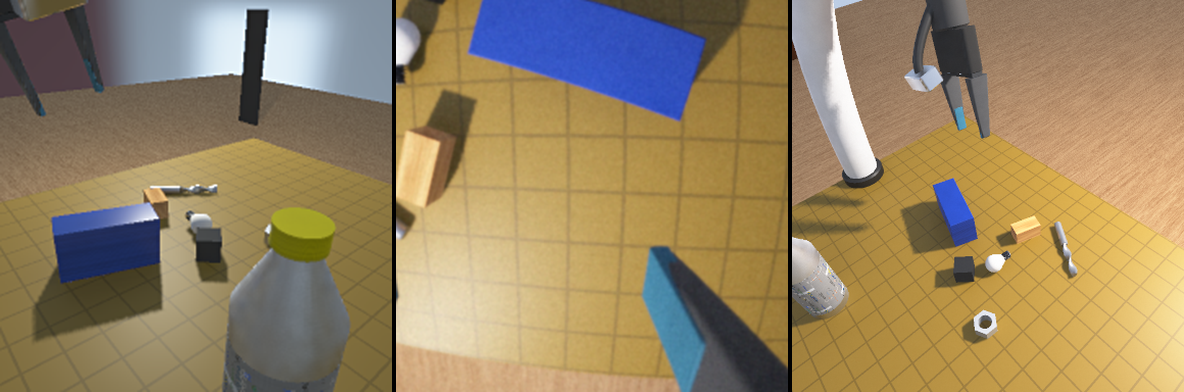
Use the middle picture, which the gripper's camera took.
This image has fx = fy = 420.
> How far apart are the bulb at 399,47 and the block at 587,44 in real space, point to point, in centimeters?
~12.9 centimeters
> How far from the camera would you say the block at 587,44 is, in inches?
~7.6 inches
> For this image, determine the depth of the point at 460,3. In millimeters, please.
~250 millimeters
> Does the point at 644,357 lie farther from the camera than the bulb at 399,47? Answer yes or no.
Yes
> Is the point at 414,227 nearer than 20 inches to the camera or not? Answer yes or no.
Yes
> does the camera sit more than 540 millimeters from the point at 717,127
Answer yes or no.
No
